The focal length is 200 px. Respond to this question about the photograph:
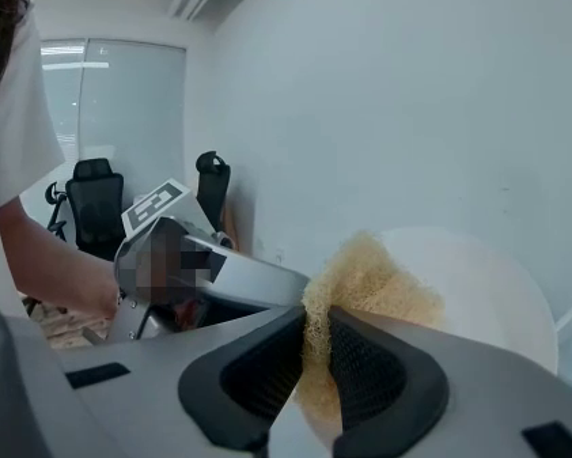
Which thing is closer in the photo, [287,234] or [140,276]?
[140,276]

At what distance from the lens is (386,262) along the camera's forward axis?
0.115 m

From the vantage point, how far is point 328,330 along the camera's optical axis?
102mm

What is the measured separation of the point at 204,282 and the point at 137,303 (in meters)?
0.059

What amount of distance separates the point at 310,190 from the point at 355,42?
80.4 cm

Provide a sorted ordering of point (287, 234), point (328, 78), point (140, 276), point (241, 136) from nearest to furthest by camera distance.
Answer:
point (140, 276)
point (328, 78)
point (287, 234)
point (241, 136)

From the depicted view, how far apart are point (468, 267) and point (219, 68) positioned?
2530 mm

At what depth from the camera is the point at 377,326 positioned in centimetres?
8.2

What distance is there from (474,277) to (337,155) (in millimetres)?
799

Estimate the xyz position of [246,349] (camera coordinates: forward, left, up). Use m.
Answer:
(0.071, 0.015, -0.044)

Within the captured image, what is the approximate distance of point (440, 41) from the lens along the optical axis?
43.9cm

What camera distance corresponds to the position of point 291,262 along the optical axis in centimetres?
143.2

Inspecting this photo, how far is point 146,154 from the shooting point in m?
1.841

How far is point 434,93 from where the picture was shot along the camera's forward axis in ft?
1.752

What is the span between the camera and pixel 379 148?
0.766m

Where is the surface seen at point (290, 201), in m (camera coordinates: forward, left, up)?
(1.291, -0.024, 0.171)

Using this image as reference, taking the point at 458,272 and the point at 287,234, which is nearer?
the point at 458,272

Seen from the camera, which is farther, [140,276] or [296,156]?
[296,156]

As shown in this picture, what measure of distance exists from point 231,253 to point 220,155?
6.815 feet

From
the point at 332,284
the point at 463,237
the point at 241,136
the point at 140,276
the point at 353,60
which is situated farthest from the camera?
the point at 241,136

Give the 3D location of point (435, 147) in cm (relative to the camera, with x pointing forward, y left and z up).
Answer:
(59.4, -54.4, 29.4)

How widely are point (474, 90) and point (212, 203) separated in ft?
5.253

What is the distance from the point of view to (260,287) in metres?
0.121
